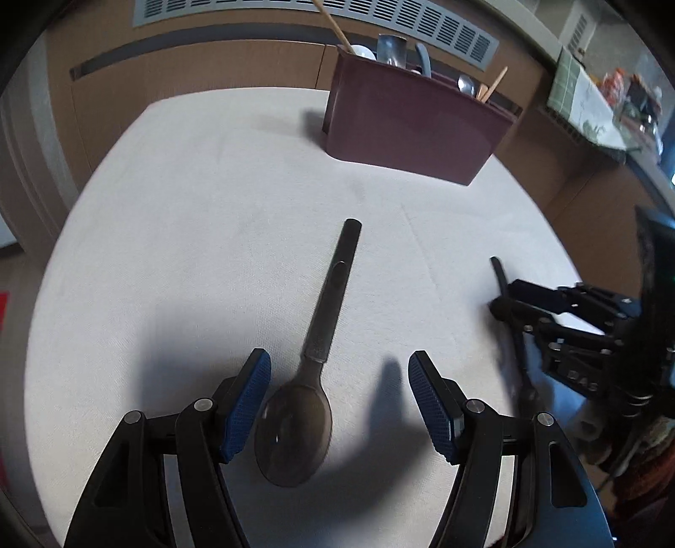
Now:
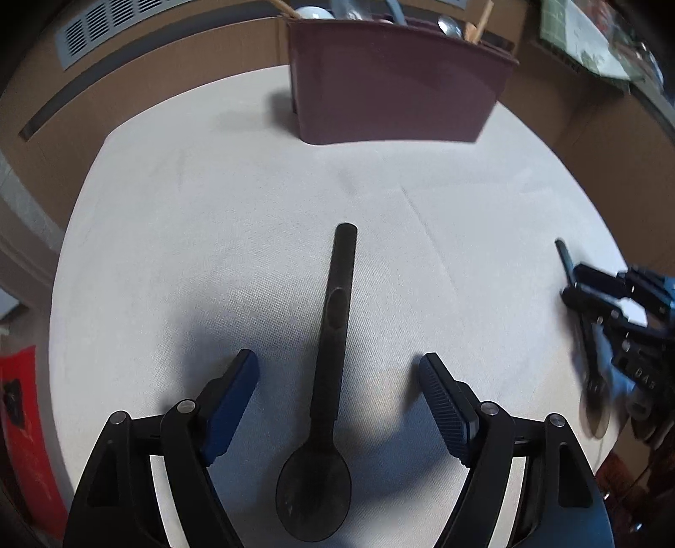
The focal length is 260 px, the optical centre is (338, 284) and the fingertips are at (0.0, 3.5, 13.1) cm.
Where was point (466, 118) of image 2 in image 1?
[463, 164]
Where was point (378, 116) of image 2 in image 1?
[392, 148]
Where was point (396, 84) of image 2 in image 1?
[412, 125]
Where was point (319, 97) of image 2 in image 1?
[350, 121]
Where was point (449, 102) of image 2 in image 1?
[451, 148]
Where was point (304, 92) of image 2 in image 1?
[338, 115]
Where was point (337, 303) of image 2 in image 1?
[339, 272]
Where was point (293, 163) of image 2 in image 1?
[316, 168]
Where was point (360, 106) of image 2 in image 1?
[380, 137]
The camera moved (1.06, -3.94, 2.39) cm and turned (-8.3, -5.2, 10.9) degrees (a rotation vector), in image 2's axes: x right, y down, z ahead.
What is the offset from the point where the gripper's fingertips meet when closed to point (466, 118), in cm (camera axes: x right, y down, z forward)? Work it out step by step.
In image 1: (463, 164)
Lens distortion: too large to triangulate
Depth ≈ 17.5 cm
Right of the camera ≈ 11.4 cm
Down from the camera ≈ -14.8 cm
Offset = (right, down, depth) - fingertips = (11.4, -14.8, 17.5) - (0.0, 3.5, 13.1) = (11.4, -18.3, 4.4) cm
If I closed now, would that point be between the fingertips? no
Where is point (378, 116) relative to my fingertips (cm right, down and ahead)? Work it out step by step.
In image 1: (392, 148)
Lens distortion: too large to triangulate
Depth ≈ 16.5 cm
Right of the camera ≈ 3.0 cm
Down from the camera ≈ -12.7 cm
Offset = (right, down, depth) - fingertips = (3.0, -12.7, 16.5) - (0.0, 3.5, 13.1) = (3.0, -16.2, 3.4) cm
If I closed now, would that point be between the fingertips? no
